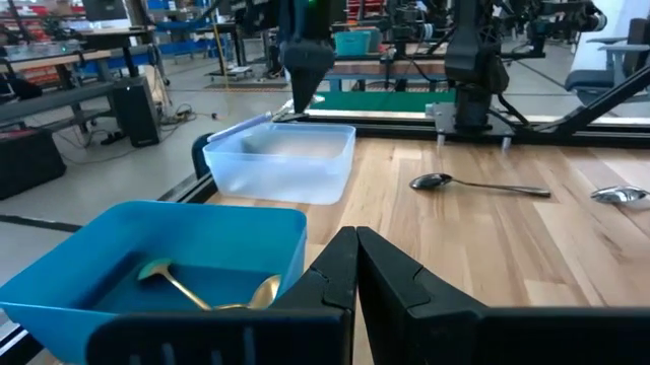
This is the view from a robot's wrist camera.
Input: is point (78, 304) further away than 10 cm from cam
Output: yes
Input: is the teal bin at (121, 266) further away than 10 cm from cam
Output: yes
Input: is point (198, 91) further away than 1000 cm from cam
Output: no
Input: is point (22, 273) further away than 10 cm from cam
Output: yes
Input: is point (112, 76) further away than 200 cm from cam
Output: yes
